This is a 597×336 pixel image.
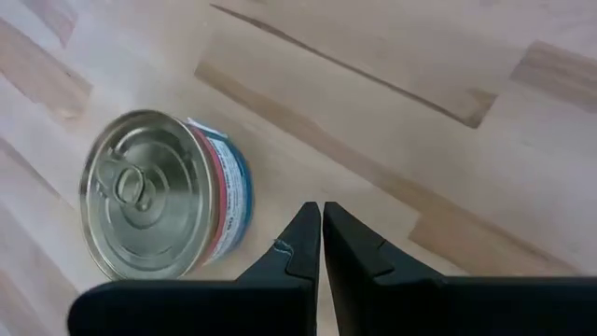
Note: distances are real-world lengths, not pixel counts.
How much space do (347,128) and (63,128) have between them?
22.3cm

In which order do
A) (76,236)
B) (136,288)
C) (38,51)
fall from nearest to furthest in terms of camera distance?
(136,288) < (76,236) < (38,51)

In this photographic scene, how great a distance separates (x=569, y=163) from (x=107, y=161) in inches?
8.10

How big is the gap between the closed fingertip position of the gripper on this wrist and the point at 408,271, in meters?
0.050

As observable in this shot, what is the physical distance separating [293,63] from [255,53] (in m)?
0.026

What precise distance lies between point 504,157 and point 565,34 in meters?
0.055

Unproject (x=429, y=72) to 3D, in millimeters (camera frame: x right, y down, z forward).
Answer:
(62, -45, 142)

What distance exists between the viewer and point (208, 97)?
0.187 m

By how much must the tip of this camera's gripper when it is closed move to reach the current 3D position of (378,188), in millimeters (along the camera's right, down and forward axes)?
(29, -9, 39)

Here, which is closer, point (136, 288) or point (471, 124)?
point (136, 288)

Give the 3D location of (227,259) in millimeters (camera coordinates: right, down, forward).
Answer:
(-41, 54, 177)

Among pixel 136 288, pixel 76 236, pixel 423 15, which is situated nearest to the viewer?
pixel 136 288

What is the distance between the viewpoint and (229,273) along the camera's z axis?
0.576 feet

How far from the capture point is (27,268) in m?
0.243

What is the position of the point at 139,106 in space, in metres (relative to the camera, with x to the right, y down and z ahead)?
(-0.108, -0.042, 0.208)

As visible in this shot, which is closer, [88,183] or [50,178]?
[88,183]

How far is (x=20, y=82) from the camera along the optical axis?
0.854 feet

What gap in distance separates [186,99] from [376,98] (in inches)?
4.66

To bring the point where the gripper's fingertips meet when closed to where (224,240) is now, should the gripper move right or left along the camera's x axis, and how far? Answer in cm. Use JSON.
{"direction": "left", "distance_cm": 4.7}

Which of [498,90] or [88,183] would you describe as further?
[88,183]

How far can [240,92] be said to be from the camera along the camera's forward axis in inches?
7.06

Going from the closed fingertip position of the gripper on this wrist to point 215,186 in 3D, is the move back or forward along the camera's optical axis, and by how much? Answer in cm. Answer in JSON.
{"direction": "forward", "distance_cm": 2.7}

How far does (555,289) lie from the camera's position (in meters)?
0.035

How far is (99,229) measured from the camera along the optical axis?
0.499 ft

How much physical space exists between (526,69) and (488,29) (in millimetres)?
24

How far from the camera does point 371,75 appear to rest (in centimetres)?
15.2

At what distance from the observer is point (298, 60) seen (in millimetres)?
167
